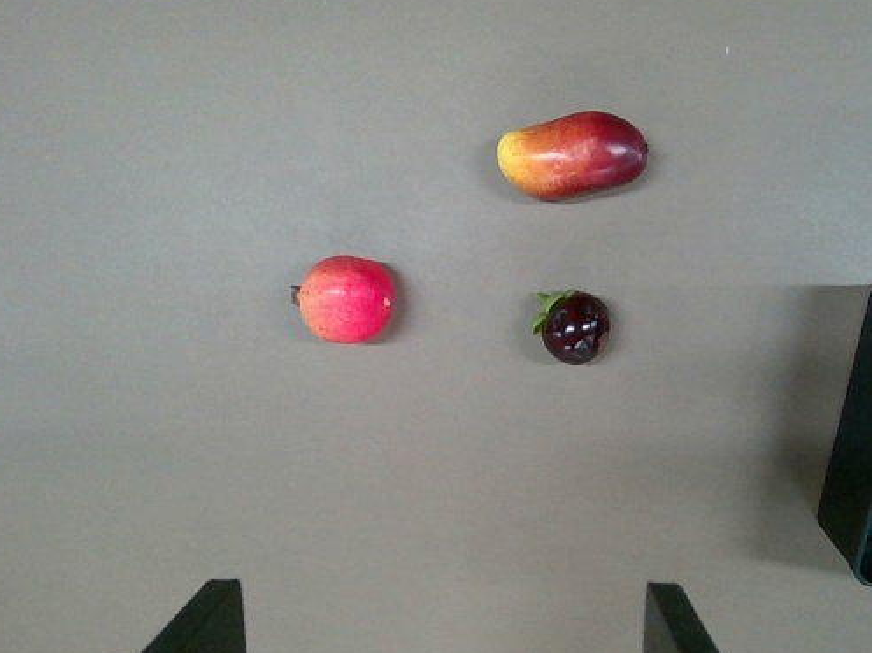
**Question:** From the camera's perspective, if the gripper moves sideways to knock the dark fruit at [572, 322] aside, is the gripper side closest to the dark fruit at [572, 322] its right or left?
**Answer:** right

**Question:** If the dark fruit at [572, 322] must leave the photo by the nearest side, which way does it travel, right or left?
**Answer:** right

